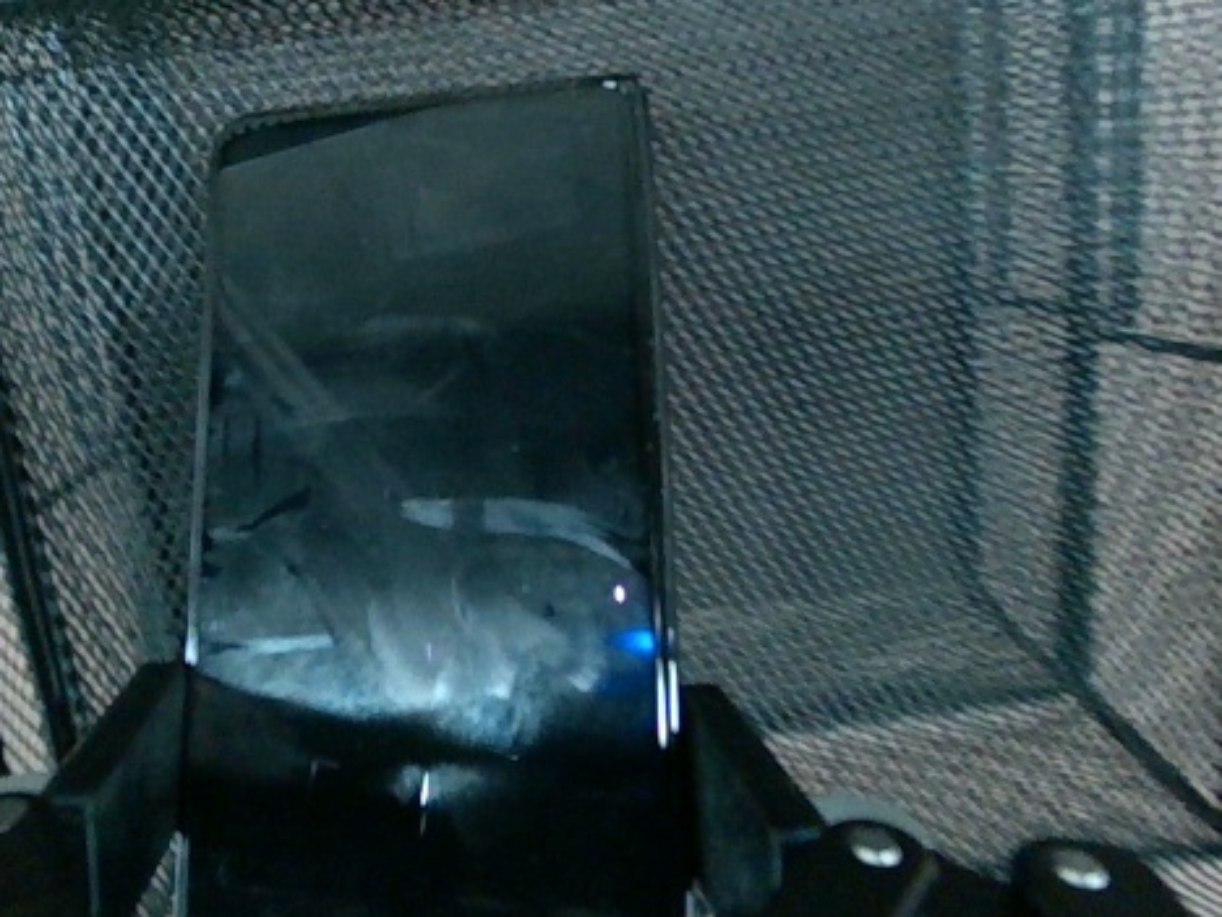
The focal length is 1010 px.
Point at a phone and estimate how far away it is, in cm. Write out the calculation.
Location: (432, 526)
Edges: (198, 523), (665, 500)
Apparent size = √((665 − 198)² + (523 − 500)²) = 468 px
True size ≈ 6.8 cm
Depth = focal length × true size / apparent size = 1010 × 6.8 / 468 = 14.7 cm
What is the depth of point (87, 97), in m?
0.204
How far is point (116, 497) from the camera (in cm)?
22.9
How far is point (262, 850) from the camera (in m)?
0.135
